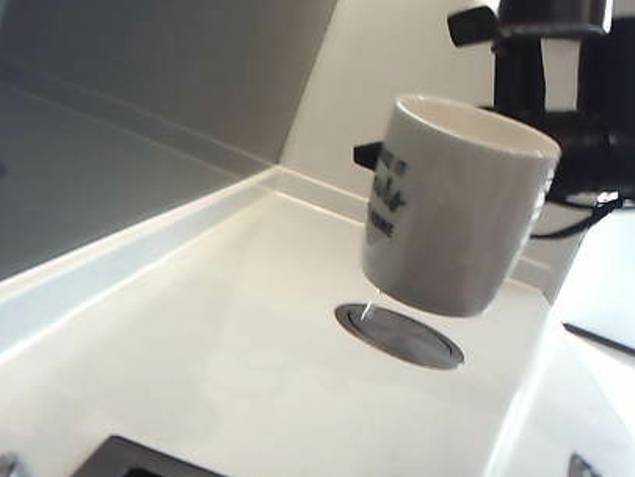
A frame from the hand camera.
<question>How far from the camera would you say the round metal cover @ (392, 331) is? Report lengths in cm. Leave out the unit.</question>
<answer>85.3</answer>
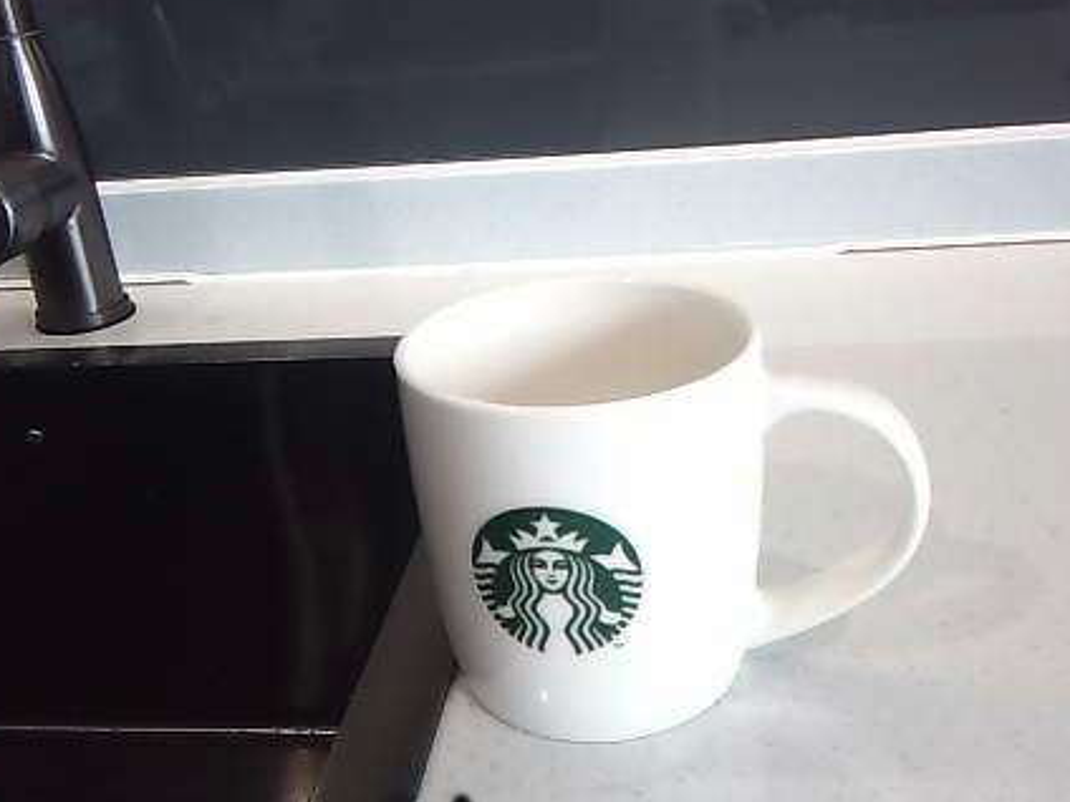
<question>How far from the camera would you say the mug is? Report lengths in cm. Leave out the unit.</question>
<answer>22.9</answer>
